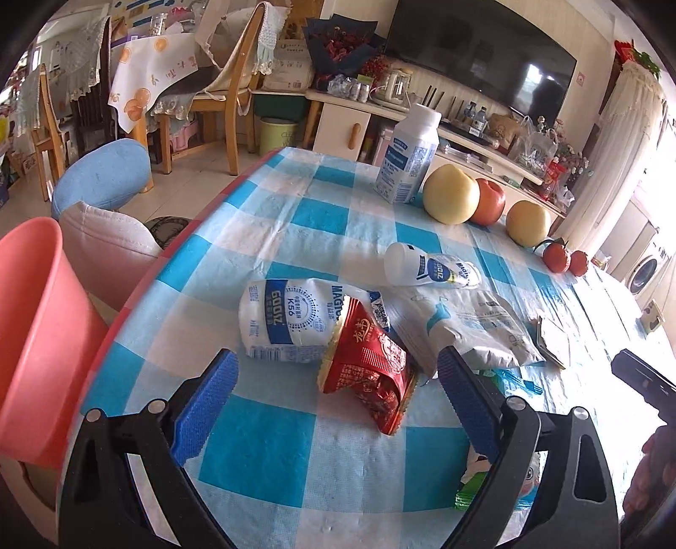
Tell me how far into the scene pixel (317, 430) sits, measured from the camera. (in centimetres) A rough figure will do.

Approx. 13 centimetres

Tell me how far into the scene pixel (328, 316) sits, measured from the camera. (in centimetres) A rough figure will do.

Approx. 16 centimetres

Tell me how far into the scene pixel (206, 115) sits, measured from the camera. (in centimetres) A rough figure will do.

Approx. 132 centimetres

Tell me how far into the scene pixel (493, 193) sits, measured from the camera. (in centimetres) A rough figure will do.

Approx. 32 centimetres

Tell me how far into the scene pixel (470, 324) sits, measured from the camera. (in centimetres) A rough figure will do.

Approx. 19 centimetres

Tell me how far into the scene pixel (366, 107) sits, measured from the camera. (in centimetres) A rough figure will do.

Approx. 106 centimetres

